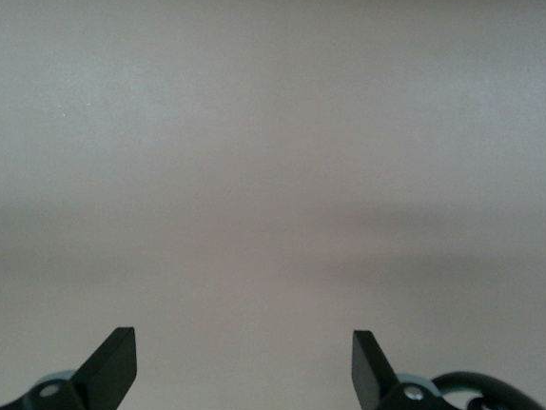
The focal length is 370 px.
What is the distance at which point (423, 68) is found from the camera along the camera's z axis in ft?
1.656

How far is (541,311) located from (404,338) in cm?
21.3

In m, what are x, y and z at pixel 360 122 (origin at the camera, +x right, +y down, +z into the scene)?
(0.124, -0.116, 0.517)

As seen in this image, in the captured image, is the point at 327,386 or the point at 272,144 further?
the point at 327,386

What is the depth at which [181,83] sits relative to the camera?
51.0 centimetres

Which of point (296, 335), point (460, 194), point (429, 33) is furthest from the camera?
point (296, 335)

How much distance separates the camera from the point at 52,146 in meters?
0.523

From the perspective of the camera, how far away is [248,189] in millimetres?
533

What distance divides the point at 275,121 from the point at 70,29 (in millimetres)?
307

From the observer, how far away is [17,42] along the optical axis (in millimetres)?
500

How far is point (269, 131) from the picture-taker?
1.707 feet

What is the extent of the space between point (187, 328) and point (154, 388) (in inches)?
4.69

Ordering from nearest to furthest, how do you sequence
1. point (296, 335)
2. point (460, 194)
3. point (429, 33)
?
point (429, 33)
point (460, 194)
point (296, 335)

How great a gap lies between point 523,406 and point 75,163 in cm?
57.1

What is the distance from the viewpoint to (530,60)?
0.502 meters

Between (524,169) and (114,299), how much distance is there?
2.089ft

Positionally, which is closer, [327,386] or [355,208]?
[355,208]

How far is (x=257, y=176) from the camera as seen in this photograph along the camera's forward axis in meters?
0.530

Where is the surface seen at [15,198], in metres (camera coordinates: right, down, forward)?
(-0.379, -0.010, 0.535)

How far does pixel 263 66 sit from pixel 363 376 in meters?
0.455

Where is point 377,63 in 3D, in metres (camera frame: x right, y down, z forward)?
(0.143, -0.195, 0.504)

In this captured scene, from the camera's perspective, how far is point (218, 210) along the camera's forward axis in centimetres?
53.8

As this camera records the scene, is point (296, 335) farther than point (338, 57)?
Yes
